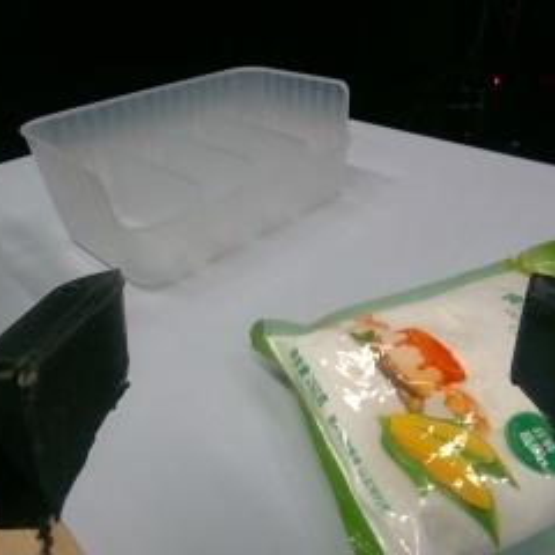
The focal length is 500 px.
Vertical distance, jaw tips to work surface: 5.0 in
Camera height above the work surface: 7.7 in
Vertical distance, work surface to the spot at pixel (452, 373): 1.3 in
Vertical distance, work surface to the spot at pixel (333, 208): 0.0 in
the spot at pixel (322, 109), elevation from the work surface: 2.7 in
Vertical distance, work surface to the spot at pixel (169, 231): 1.7 in
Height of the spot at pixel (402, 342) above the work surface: 1.3 in
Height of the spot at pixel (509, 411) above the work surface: 1.2 in
